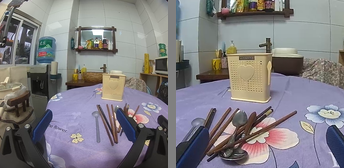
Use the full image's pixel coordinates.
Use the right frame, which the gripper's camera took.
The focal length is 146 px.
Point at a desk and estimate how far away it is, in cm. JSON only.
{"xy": [314, 97], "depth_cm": 49.5}
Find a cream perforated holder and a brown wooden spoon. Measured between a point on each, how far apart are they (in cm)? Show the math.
Cream perforated holder: pixel (250, 77), depth ≈ 45.1 cm
Brown wooden spoon: pixel (250, 121), depth ≈ 30.8 cm
Difference across the image ≈ 10.3 cm
Depth difference = 45.1 - 30.8 = 14.3 cm
Distance = sqrt(difference across the image^2 + depth difference^2) = sqrt(10.3^2 + 14.3^2) = 17.6 cm
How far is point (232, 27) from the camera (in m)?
1.394
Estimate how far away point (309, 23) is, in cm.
133.2
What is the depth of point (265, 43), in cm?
130.7
